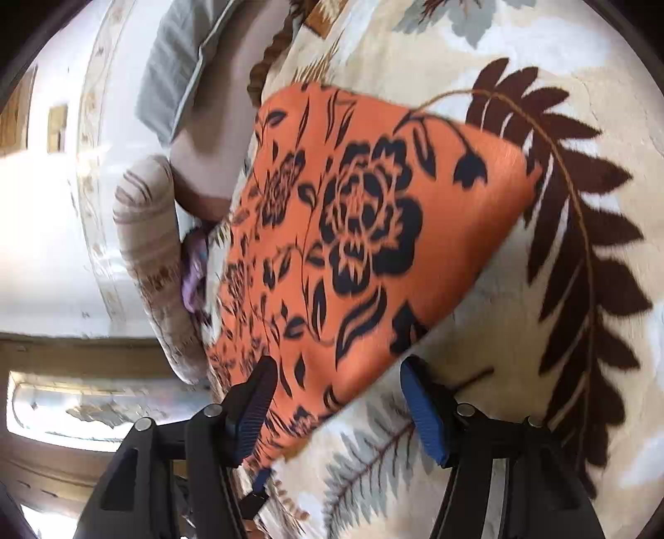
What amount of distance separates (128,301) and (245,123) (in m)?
1.04

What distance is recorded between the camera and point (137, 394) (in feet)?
2.81

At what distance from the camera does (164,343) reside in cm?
60.0

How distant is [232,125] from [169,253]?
30.2 centimetres

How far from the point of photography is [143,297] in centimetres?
47.1

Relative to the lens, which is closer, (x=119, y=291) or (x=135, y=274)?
(x=135, y=274)

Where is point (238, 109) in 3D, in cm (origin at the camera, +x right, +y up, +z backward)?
(-18.5, 34.4, -36.1)

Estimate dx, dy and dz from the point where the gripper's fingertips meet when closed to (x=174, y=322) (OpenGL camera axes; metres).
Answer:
(-0.432, -0.042, -0.448)

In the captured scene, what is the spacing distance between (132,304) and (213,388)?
678 millimetres

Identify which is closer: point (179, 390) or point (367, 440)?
point (367, 440)

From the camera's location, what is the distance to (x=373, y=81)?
132 millimetres

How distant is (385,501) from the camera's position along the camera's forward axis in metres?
0.13

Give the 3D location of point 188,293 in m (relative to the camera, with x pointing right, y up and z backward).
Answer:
(-0.378, -0.001, -0.572)

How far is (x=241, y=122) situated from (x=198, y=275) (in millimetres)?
376

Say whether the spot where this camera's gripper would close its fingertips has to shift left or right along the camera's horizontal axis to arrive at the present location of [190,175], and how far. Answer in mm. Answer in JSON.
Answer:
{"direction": "left", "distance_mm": 324}

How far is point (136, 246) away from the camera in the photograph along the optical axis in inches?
15.14

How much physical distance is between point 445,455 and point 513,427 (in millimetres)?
26

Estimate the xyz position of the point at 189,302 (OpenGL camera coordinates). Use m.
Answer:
(-0.383, -0.025, -0.586)

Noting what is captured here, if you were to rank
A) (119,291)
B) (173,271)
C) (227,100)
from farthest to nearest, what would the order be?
(119,291) > (173,271) > (227,100)

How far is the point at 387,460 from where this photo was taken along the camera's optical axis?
0.14 metres

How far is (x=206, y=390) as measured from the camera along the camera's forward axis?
106.9cm

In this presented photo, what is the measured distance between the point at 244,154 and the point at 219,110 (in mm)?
112

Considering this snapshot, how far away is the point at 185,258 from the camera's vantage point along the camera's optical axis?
558 mm

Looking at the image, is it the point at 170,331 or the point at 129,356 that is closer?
the point at 170,331

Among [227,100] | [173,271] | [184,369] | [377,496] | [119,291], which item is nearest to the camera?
[377,496]

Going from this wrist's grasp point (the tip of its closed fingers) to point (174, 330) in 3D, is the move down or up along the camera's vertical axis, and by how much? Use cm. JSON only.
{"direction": "down", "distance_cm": 6.7}

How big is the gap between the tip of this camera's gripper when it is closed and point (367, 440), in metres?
0.07
